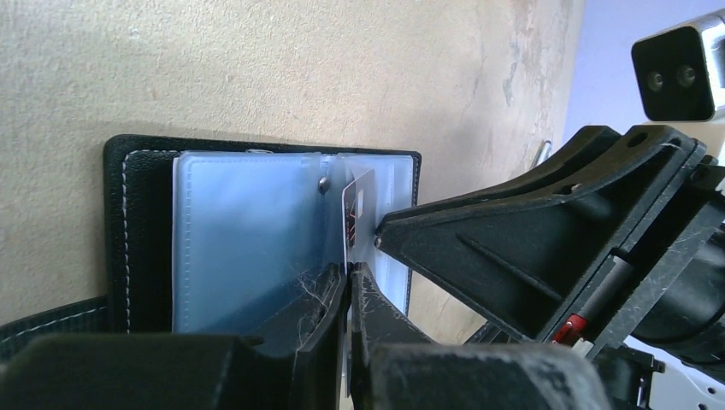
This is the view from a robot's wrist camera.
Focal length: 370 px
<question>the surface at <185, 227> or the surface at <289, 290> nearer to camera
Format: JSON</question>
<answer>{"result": "surface at <185, 227>"}</answer>
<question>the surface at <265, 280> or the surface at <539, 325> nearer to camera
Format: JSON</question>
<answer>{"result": "surface at <265, 280>"}</answer>
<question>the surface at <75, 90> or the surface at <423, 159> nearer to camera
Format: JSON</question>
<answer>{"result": "surface at <75, 90>"}</answer>
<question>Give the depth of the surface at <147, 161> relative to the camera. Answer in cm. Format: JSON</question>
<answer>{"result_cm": 9.3}</answer>
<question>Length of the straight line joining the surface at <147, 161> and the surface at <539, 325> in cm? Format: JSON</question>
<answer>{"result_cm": 15.2}</answer>
